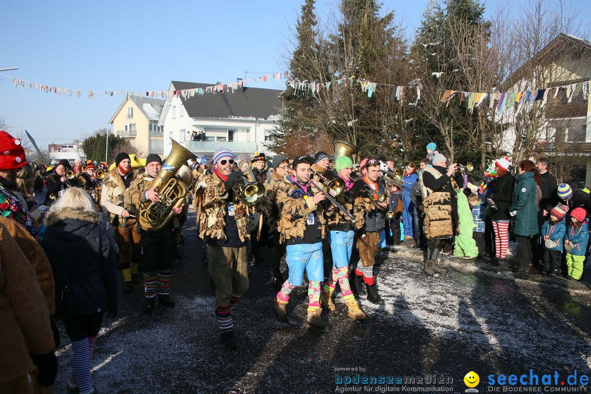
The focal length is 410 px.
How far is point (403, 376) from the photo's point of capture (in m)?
3.77

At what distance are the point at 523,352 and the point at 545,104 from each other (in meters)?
10.9

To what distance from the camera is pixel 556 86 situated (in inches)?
492

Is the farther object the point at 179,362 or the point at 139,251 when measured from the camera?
the point at 139,251

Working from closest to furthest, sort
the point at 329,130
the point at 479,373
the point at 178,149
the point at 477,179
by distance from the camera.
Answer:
the point at 479,373, the point at 178,149, the point at 477,179, the point at 329,130

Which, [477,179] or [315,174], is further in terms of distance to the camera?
[477,179]

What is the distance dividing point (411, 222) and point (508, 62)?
6958 millimetres

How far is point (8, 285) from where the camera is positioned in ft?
6.61

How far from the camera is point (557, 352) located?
4234 mm

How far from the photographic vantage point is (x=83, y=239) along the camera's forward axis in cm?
339

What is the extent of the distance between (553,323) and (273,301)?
3473 millimetres

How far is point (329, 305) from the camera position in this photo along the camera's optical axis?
549 centimetres

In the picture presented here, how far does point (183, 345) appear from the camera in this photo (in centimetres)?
440

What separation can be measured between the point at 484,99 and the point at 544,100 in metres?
1.77

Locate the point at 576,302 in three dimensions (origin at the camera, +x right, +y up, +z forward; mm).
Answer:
(3948, -1488, 5715)

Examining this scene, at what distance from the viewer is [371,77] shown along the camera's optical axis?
18.9 m

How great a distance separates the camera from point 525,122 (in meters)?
13.1

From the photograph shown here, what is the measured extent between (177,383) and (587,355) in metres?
4.09

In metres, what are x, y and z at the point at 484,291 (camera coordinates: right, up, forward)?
(2.86, -1.44, 6.17)

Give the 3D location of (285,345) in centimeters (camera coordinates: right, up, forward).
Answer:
(-10, -161, 442)

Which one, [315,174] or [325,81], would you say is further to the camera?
[325,81]

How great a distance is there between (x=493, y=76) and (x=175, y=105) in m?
38.2

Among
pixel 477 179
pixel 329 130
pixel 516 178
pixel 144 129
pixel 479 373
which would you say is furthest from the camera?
pixel 144 129
